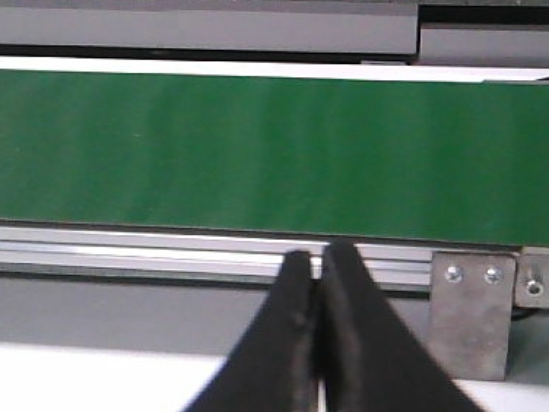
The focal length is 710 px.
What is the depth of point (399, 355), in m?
0.081
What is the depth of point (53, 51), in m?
0.635
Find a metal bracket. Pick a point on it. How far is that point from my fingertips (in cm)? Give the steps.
Where the fingertips would meet: pixel (328, 301), depth ≈ 11.7 cm
Metal bracket: pixel (472, 284), depth ≈ 28.8 cm
Ahead = object depth - fingertip depth = 28.8 - 11.7 = 17.1 cm
Right of the fingertips ≈ 5.9 cm
Down from the fingertips ≈ 3.9 cm
Distance = sqrt(ahead^2 + right^2 + down^2) = sqrt(17.1^2 + 5.9^2 + 3.9^2) = 18.5 cm
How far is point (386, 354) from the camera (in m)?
0.081
